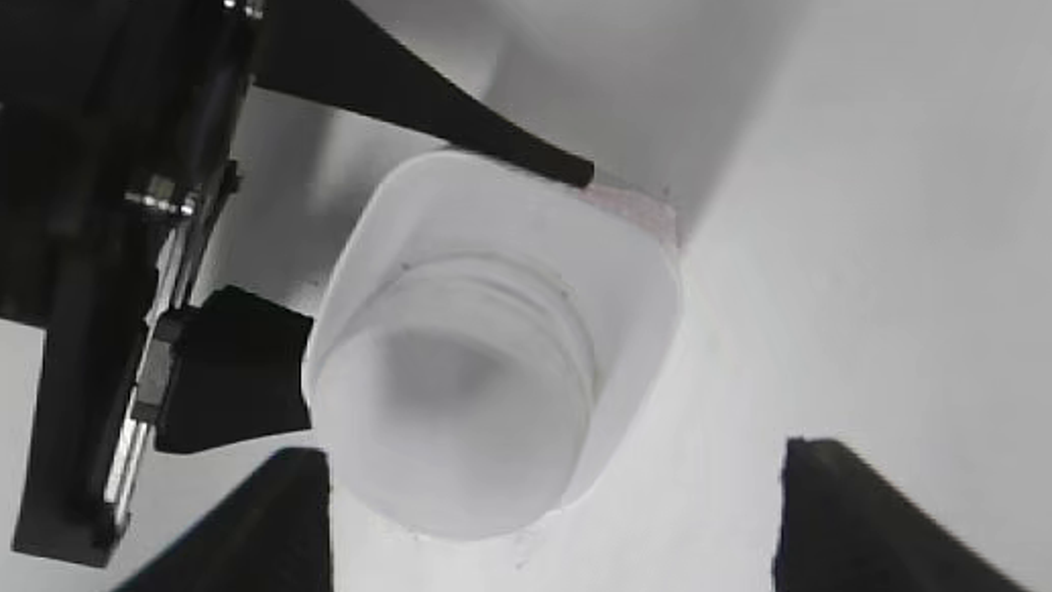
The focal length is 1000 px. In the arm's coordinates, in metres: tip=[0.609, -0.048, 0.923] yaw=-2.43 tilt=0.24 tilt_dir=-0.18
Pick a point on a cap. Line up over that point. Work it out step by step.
Cap: pixel (458, 413)
Spot straight below the gripper: (564, 494)
Offset right in the picture ≈ -0.014 m
Offset up in the picture ≈ 0.010 m
Picture right, in the arm's axes = (cos(yaw), sin(yaw)) = (cos(-2.43), sin(-2.43)) = (-0.757, -0.653)
Picture up, in the arm's axes = (-sin(yaw), cos(yaw)) = (0.653, -0.757)
Move = offset right × picture right + offset up × picture up = -0.014 × (-0.757, -0.653) + 0.010 × (0.653, -0.757) = (0.017, 0.002) m
New position = tip + move = (0.609, -0.048) + (0.017, 0.002) = (0.626, -0.046) m
Length of the move = √(0.017² + 0.002²) = 0.017 m
Lined up to begin with (within 0.02 m)? 0.017 < 0.02, so yes
